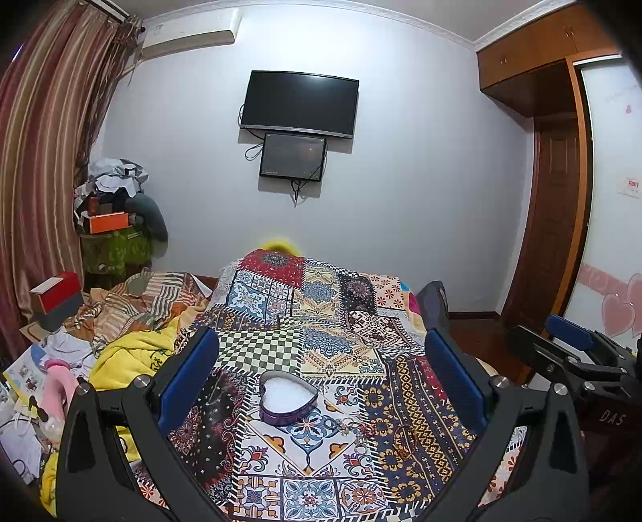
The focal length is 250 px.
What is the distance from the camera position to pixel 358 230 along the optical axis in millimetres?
1692

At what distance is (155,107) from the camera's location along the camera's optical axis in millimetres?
1299

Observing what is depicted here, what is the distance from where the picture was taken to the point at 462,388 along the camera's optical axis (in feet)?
0.24

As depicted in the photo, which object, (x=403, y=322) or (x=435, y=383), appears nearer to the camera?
(x=435, y=383)

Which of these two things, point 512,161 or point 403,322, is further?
point 512,161

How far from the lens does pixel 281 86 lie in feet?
4.30

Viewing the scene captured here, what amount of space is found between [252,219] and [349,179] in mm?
712

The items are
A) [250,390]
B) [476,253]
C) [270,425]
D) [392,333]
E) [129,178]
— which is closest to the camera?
[270,425]

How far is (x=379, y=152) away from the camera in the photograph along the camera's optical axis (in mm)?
1544

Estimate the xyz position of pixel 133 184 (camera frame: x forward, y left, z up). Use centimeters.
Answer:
(122.3, 125.3, 49.3)

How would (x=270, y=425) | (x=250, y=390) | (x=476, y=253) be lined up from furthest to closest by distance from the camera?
(x=476, y=253) > (x=250, y=390) > (x=270, y=425)

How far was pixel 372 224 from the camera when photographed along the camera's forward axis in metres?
1.69

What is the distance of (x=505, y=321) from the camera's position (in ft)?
5.91

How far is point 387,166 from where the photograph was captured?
157.5cm

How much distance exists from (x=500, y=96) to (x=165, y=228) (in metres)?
2.93

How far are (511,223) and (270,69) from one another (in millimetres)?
2350

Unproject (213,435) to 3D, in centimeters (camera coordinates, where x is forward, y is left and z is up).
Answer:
(28.2, 16.9, -27.4)

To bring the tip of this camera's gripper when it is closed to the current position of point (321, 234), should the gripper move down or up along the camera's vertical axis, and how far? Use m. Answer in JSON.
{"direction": "up", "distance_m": 0.204}

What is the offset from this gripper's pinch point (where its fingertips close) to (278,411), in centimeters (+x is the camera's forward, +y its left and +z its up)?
(19.4, 6.7, -20.0)

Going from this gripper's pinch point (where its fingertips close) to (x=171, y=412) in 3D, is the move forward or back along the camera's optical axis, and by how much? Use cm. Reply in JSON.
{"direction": "back", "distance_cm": 6.7}

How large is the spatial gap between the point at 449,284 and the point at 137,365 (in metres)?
2.09

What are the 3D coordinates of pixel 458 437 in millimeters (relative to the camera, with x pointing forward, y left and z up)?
(276, -222, -290)

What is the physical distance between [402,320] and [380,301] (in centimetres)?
11.4

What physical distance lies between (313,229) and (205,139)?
1.01 m

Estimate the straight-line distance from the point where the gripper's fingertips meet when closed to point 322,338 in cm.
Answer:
43.1

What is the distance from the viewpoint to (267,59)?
1.29 m

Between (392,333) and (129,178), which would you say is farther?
(129,178)
